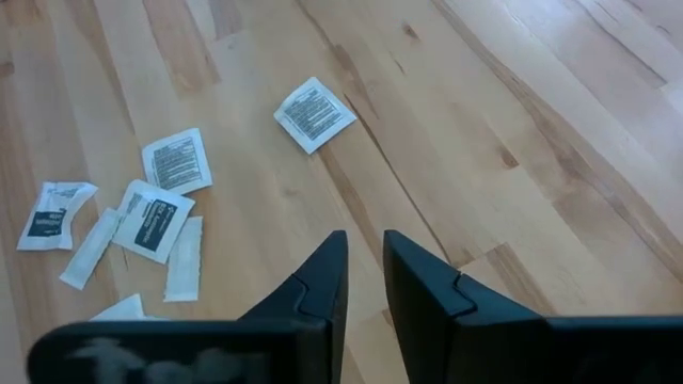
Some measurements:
[request] In this photo, is the gripper on the right or the left side of the packet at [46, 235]?
Options: right | left
[reply] right
[request] Looking at the image, are the gripper's fingertips to the left or to the right of the narrow white strip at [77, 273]?
Options: right | left
[reply] right
